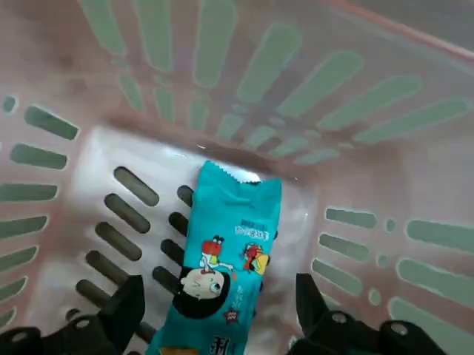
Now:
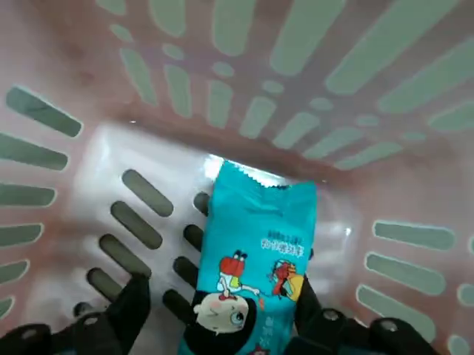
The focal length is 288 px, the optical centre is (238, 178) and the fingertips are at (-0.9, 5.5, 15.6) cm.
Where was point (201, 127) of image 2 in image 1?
[183, 130]
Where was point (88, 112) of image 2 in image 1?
[83, 118]
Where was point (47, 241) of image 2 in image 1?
[52, 229]
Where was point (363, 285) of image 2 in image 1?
[316, 258]
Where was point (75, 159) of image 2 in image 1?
[73, 159]
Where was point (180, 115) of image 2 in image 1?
[165, 121]
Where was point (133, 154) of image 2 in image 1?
[123, 152]
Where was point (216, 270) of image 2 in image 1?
[198, 251]
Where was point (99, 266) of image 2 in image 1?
[97, 249]
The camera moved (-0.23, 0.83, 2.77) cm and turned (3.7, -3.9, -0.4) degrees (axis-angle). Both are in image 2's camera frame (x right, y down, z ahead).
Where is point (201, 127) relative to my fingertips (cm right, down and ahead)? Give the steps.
Same point in image 1: (183, 130)
Lens distortion: small
With the camera's turn undone = (183, 130) rotated by (-3.7, 3.9, 0.4) degrees = (204, 149)
Parallax in y = 149 - 127 = 22 px
Pixels from centre = 149 - 178 = -29 px
Depth = (focal length × move down - pixels from centre × move ahead) / parallax = (288 × 0.83 - (-29) × 2.77) / 22 = (239.04 - (-80.33)) / 22 = 319.37 / 22 = 14.5 cm
Right of the camera = (x - centre x) × depth / focal length = (201 - 238) × 14.5 / 288 = -1.9 cm
Down from the camera = (y - centre y) × depth / focal length = (127 - 178) × 14.5 / 288 = -2.6 cm
From the fingertips = (right, down, depth) - fingertips = (-1.9, -2.6, 14.5) - (-0.9, 5.5, 15.6) = (-1.0, -8.1, -1.1) cm
Would closing now pinch that exact spot? no
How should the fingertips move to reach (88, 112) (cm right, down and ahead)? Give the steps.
Same point in image 1: (83, 118)
Lens distortion: small
With the camera's turn undone = (83, 118) rotated by (-3.7, 3.9, 0.4) degrees = (109, 138)
Parallax in y = 138 - 112 = 26 px
Pixels from centre = 138 - 178 = -40 px
Depth = (focal length × move down - pixels from centre × move ahead) / parallax = (288 × 0.83 - (-40) × 2.77) / 26 = (239.04 - (-110.8)) / 26 = 349.84 / 26 = 13.5 cm
Right of the camera = (x - centre x) × depth / focal length = (88 - 238) × 13.5 / 288 = -7.0 cm
Down from the camera = (y - centre y) × depth / focal length = (112 - 178) × 13.5 / 288 = -3.1 cm
From the fingertips = (right, down, depth) - fingertips = (-7.0, -3.1, 13.5) - (-0.9, 5.5, 15.6) = (-6.1, -8.6, -2.1) cm
Would closing now pinch that exact spot? no
